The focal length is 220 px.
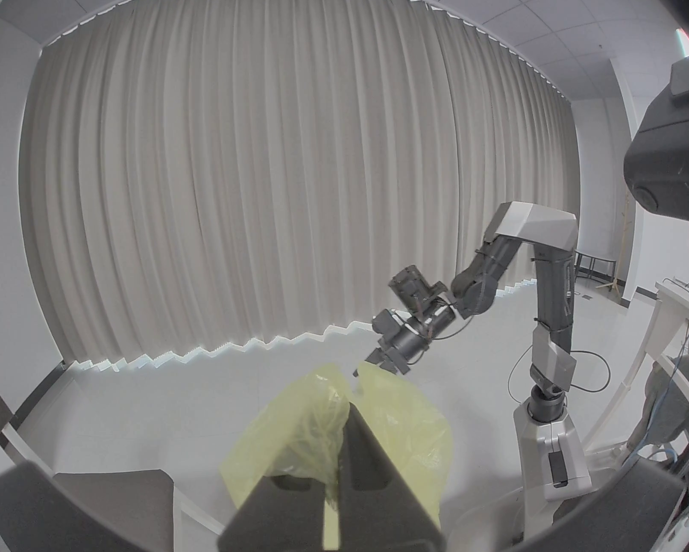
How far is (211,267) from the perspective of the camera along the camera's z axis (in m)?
1.24

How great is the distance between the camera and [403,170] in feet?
4.87

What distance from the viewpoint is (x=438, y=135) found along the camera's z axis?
1478mm

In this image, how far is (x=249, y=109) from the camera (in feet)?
3.51

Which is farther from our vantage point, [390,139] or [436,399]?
[390,139]

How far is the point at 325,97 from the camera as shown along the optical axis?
115.4 cm

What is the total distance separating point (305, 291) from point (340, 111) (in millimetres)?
1189

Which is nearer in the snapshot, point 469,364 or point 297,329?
point 469,364

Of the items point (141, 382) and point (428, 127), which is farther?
point (428, 127)

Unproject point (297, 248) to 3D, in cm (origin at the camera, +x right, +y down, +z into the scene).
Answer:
(-29.8, -17.6, 137.9)

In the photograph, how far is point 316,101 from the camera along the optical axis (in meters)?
1.17

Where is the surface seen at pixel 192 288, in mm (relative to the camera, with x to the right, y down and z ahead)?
(-940, 70, 1184)

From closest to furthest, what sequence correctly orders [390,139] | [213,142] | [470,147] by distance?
[213,142], [390,139], [470,147]

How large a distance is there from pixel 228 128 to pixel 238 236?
66.7 centimetres

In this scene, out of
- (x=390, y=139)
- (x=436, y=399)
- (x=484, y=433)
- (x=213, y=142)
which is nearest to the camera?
(x=484, y=433)

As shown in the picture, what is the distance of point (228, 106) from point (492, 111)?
6.974 feet

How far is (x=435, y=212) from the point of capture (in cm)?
165.7

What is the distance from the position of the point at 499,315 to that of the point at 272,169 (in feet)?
6.66

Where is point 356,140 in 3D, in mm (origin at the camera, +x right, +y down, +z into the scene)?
(84, -857, 1289)

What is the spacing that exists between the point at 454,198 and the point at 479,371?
1.31 metres

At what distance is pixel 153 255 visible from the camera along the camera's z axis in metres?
1.05

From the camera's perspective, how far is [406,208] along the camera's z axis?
1564 mm

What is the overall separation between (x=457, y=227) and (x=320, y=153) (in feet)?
4.08
